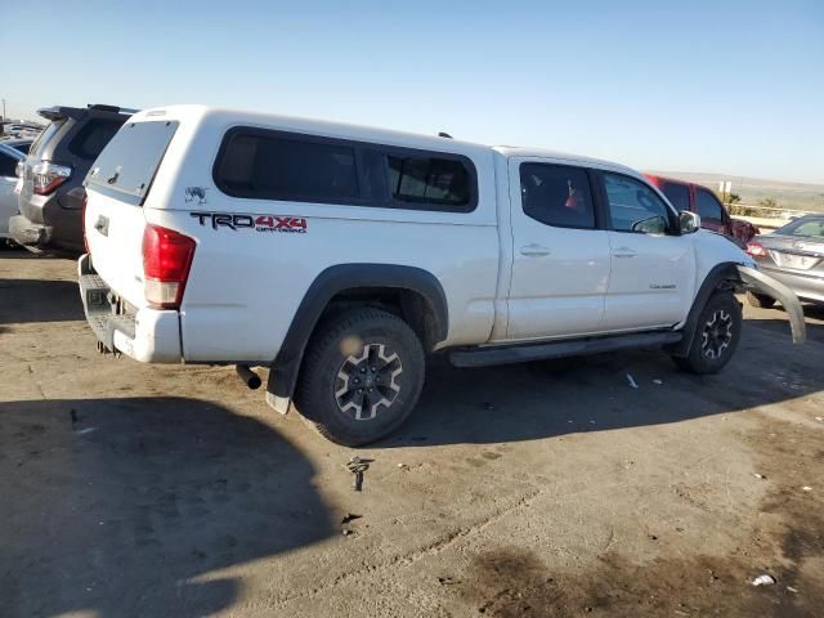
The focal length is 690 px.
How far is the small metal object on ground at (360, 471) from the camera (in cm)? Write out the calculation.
Opposite edges: (366, 457), (354, 491)
Physical size ≈ 21.1 cm
Size in the image = √((366 − 354)² + (491 − 457)²) = 36 px
Depth = focal length × physical size ÷ size in the image = 690 × 21.1 ÷ 36 = 404.4 cm
